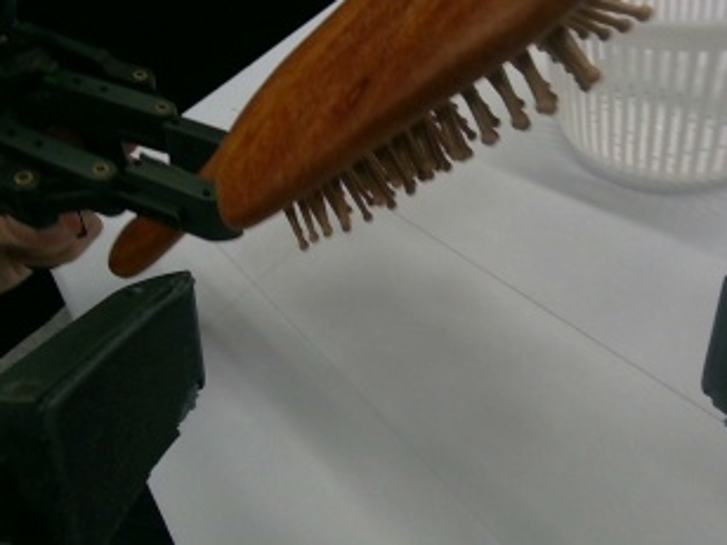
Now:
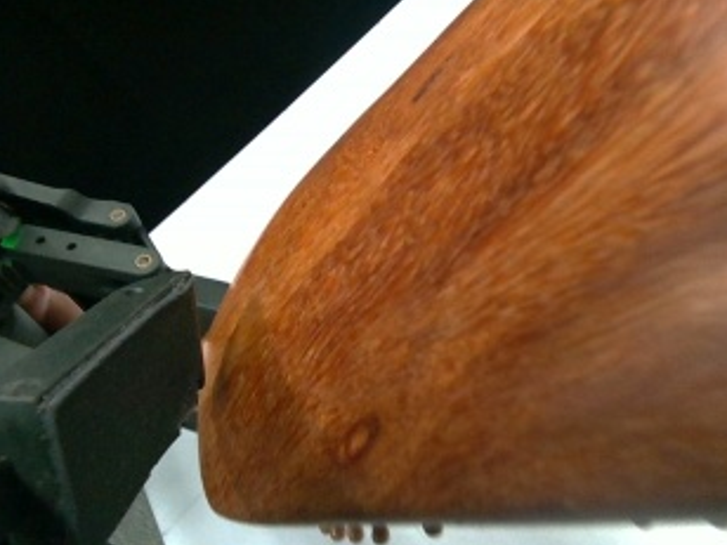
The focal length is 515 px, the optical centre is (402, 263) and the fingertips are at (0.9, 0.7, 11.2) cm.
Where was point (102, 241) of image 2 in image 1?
[127, 90]
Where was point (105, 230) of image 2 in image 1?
[129, 83]
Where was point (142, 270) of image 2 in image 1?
[160, 113]
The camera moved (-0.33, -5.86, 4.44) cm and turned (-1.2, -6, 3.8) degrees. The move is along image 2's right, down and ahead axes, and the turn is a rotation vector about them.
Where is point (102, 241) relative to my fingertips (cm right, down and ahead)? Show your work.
Same point in image 1: (127, 90)
Lens distortion: small
Without the rotation = (127, 90) rotated by (1.2, 6, -3.8) degrees = (181, 103)
Parallax in y = 103 - 241 = -138 px
Pixels from centre = 103 - 263 = -160 px
Depth = (focal length · move down - pixels from centre · move ahead) / parallax = (515 · (-5.86) - (-160) · 4.44) / (-138) = (-3017.9 - (-710.4)) / (-138) = -2307.5 / (-138) = 16.7 cm
Right of the camera = (x - centre x) · depth / focal length = (102 - 402) · 16.7 / 515 = -9.7 cm
Down from the camera = (y - centre y) · depth / focal length = (241 - 263) · 16.7 / 515 = -0.7 cm
From the fingertips = (right, down, depth) - fingertips = (-9.7, -0.7, 16.7) - (0.9, 0.7, 11.2) = (-10.6, -1.4, 5.5) cm
Between the fingers? no
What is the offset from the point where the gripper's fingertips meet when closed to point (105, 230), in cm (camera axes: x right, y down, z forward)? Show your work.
Same point in image 1: (129, 83)
Lens distortion: small
Without the rotation = (129, 83) rotated by (1.2, 6, -3.8) degrees = (182, 96)
Parallax in y = 96 - 230 = -134 px
Pixels from centre = 96 - 263 = -167 px
Depth = (focal length · move down - pixels from centre · move ahead) / parallax = (515 · (-5.86) - (-167) · 4.44) / (-134) = (-3017.9 - (-741.48)) / (-134) = -2276.42 / (-134) = 17.0 cm
Right of the camera = (x - centre x) · depth / focal length = (105 - 402) · 17.0 / 515 = -9.8 cm
Down from the camera = (y - centre y) · depth / focal length = (230 - 263) · 17.0 / 515 = -1.1 cm
From the fingertips = (right, down, depth) - fingertips = (-9.8, -1.1, 17.0) - (0.9, 0.7, 11.2) = (-10.7, -1.8, 5.8) cm
Between the fingers? no
